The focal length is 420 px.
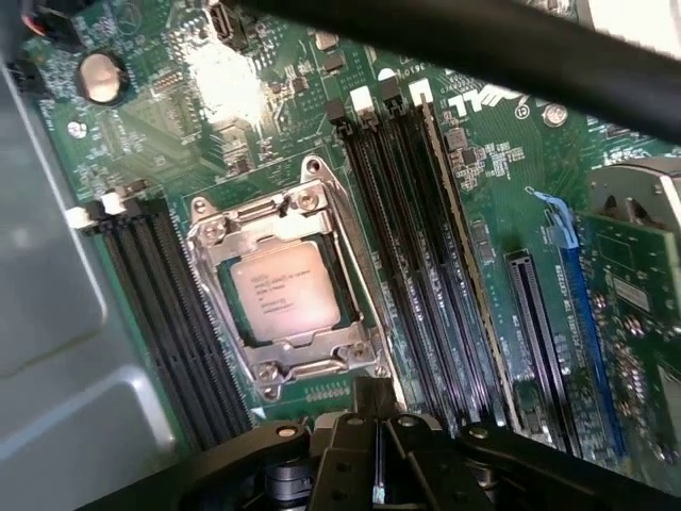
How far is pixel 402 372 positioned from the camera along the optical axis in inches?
7.32

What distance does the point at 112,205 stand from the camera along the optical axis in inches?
7.02

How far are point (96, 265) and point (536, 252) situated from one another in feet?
0.663

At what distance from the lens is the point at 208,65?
0.175m

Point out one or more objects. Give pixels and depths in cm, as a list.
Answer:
- motherboard (213, 96): 17.8 cm

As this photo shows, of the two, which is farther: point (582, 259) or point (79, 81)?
point (79, 81)

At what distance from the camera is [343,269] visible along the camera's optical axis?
0.177 meters

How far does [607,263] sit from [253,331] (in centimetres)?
14.0

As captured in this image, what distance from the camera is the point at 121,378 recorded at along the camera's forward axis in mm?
206

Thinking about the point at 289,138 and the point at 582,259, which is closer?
the point at 582,259

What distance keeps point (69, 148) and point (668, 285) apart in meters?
0.237

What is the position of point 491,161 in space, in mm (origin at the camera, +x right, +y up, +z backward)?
(58, 38, -161)

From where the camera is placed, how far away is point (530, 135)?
0.513 ft

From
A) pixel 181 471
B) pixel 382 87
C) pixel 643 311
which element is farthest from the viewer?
pixel 382 87

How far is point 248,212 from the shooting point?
0.590 ft

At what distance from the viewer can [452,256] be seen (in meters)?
0.168

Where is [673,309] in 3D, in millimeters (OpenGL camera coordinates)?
(78, -11, -97)
